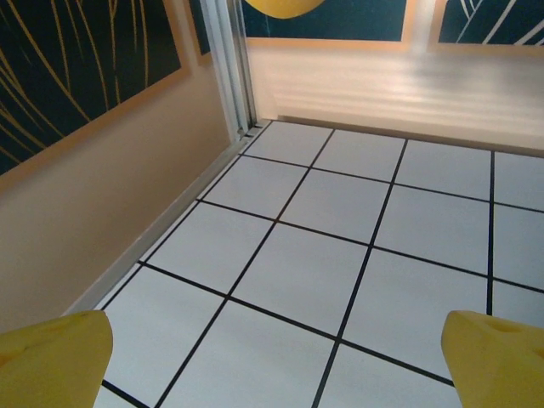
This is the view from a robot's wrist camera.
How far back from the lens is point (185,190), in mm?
460 millimeters
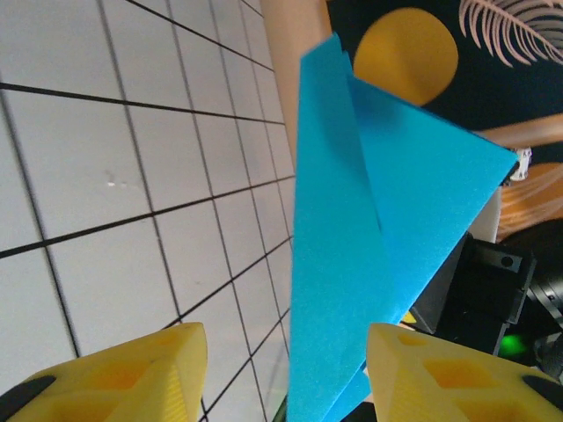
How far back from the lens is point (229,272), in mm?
413 millimeters
